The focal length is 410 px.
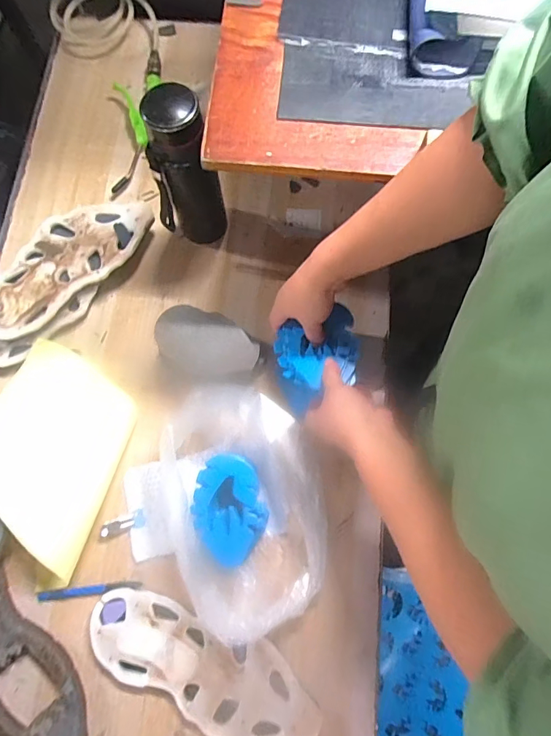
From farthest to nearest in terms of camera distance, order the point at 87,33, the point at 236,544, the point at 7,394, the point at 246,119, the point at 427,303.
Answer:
the point at 87,33, the point at 427,303, the point at 7,394, the point at 236,544, the point at 246,119

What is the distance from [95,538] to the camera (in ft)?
1.81

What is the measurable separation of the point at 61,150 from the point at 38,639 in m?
0.72

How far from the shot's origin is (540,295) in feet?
0.64

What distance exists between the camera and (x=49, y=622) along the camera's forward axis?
1.723ft

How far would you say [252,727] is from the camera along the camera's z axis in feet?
1.58

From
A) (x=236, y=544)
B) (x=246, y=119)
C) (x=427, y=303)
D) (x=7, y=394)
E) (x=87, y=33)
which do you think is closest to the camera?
(x=246, y=119)

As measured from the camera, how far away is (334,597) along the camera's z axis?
53.5 centimetres

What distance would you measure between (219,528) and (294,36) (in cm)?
53.1

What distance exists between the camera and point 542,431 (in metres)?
0.19

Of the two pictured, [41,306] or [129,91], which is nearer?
[41,306]

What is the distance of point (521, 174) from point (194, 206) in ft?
1.47

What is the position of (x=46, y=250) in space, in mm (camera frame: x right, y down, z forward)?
(-330, -168, 595)

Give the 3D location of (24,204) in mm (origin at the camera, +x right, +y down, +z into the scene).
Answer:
(-408, -265, 672)

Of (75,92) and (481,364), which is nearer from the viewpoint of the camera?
(481,364)

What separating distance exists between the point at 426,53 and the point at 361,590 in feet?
1.99

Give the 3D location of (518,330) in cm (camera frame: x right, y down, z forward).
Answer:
(12.2, -1.9, 20.8)

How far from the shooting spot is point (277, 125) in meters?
0.39

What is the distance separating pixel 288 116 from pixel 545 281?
30.8 centimetres

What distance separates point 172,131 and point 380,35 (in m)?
0.23

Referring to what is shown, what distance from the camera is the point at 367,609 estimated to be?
1.756 ft

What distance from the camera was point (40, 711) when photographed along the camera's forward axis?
1.638 feet

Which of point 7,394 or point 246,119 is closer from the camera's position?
point 246,119
